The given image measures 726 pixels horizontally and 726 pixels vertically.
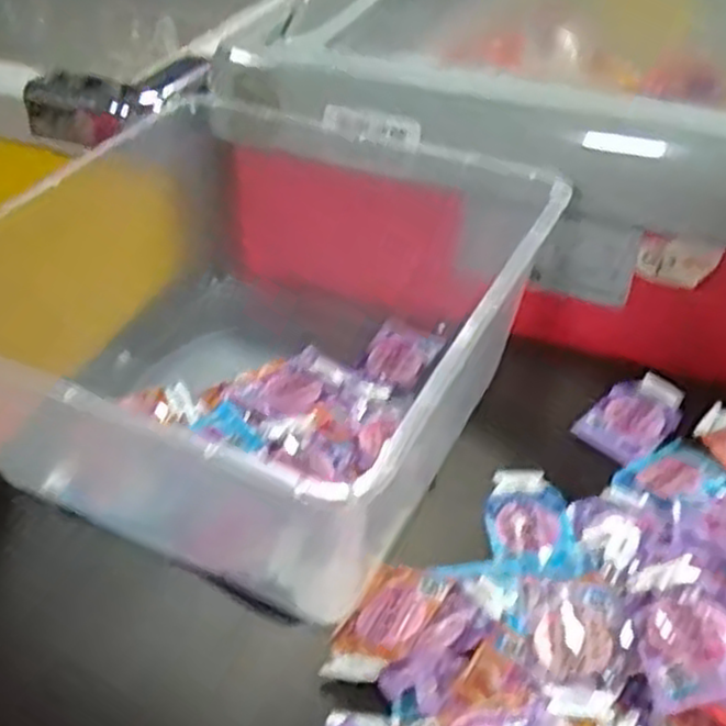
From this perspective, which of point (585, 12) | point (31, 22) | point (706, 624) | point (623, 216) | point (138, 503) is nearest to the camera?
point (706, 624)

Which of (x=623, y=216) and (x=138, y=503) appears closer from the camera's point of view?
(x=138, y=503)

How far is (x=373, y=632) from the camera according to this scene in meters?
0.43

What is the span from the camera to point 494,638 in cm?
41.8

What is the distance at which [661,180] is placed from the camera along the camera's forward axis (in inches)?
23.81

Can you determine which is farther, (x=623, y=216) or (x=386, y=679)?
(x=623, y=216)

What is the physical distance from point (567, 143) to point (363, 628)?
1.276ft

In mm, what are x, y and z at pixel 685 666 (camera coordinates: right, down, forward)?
(148, 139, 383)

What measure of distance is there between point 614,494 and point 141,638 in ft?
1.07

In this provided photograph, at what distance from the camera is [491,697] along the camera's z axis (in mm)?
393

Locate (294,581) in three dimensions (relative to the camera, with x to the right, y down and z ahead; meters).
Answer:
(-0.036, 0.117, 0.447)

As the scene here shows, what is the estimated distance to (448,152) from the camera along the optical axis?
21.94 inches

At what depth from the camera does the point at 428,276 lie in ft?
2.52

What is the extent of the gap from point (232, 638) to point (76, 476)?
0.560ft

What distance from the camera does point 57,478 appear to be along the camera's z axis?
50.8cm

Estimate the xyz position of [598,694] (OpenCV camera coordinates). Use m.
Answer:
(0.110, 0.155, 0.391)

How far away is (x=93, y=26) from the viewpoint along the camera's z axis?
1833 millimetres

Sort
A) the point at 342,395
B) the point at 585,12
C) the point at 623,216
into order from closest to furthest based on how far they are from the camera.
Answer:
1. the point at 342,395
2. the point at 623,216
3. the point at 585,12

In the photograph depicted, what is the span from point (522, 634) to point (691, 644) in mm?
79

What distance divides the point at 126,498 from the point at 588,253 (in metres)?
0.35

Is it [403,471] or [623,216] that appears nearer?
[403,471]

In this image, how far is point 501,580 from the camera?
0.45 metres

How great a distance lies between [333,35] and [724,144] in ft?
1.02
